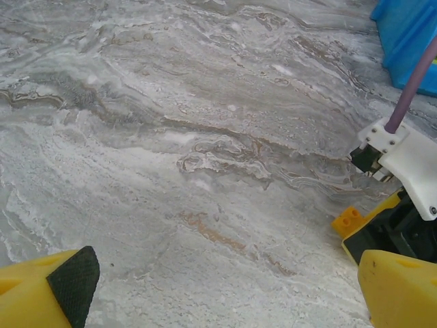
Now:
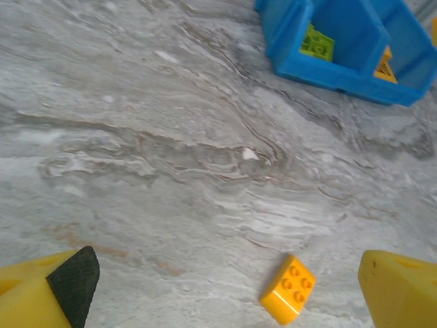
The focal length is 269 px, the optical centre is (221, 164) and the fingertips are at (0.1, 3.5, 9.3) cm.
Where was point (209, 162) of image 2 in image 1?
[321, 171]
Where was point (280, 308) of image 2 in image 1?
out of view
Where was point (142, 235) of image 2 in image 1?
[257, 232]
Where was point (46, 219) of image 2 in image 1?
[182, 206]
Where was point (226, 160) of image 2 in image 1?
[338, 171]
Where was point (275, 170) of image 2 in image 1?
[391, 187]
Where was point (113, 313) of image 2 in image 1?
[231, 297]
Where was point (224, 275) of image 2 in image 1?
[334, 285]
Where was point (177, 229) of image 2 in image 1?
[289, 232]
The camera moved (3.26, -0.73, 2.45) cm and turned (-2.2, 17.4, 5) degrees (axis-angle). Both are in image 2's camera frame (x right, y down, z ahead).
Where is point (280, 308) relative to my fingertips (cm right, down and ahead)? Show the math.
Match in image 1: out of view, so can't triangulate
Depth by eye: about 24.8 cm
Right of the camera = (x - centre x) * depth / focal length = (280 - 221) * 24.8 / 269 = 5.4 cm
Down from the camera = (y - centre y) * depth / focal length = (308 - 164) * 24.8 / 269 = 13.3 cm
Offset = (right, down, depth) - fingertips = (5.4, 13.3, 24.8) - (0.1, 3.5, 9.3) = (5.3, 9.8, 15.5) cm
Is that point where the fingertips would close? no
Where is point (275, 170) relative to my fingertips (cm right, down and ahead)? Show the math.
Match in image 1: (391, 187)
Lens distortion: small, but there's too little parallax to triangulate reliably
Depth by eye: about 34.6 cm
Right of the camera = (x - centre x) * depth / focal length = (275 - 221) * 34.6 / 269 = 6.9 cm
Down from the camera = (y - centre y) * depth / focal length = (170 - 164) * 34.6 / 269 = 0.8 cm
Offset = (right, down, depth) - fingertips = (6.9, 0.8, 34.6) - (0.1, 3.5, 9.3) = (6.8, -2.7, 25.3) cm
Is that point where the fingertips would close? no
